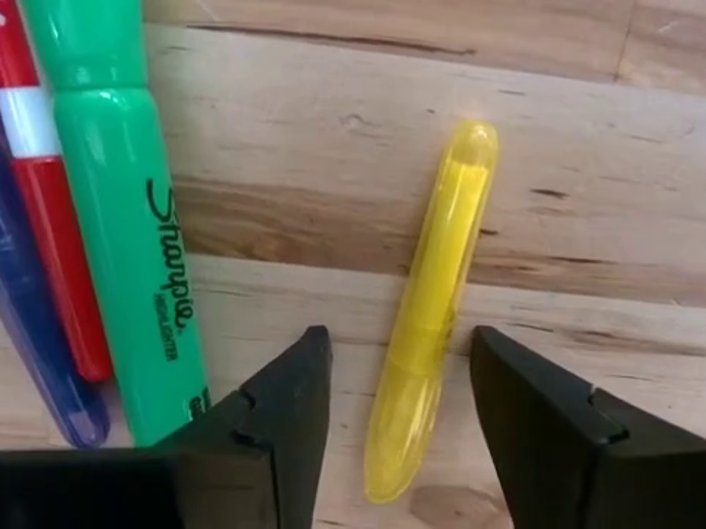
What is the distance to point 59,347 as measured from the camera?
9.4 centimetres

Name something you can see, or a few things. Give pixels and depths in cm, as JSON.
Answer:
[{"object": "yellow marker", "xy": [433, 318], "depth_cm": 9.4}, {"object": "green marker", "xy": [124, 206], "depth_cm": 8.0}]

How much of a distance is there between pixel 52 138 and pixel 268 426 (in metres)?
0.061

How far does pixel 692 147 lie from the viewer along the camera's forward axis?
0.084m

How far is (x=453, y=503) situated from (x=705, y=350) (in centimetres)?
6.4

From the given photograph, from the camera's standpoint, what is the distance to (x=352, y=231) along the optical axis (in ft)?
0.296

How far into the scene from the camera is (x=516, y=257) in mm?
92

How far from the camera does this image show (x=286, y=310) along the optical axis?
9.5 centimetres

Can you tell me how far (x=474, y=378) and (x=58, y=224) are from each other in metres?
0.085

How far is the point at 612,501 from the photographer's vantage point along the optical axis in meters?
0.055

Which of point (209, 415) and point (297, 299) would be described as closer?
point (209, 415)

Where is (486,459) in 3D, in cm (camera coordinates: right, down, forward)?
(3.1, 4.5, 10.9)

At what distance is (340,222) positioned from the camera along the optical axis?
9.0cm

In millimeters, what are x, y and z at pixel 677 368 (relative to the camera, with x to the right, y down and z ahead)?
(69, 22, 99)

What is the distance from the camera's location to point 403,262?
0.093 m

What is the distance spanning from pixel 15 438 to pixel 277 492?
0.079m
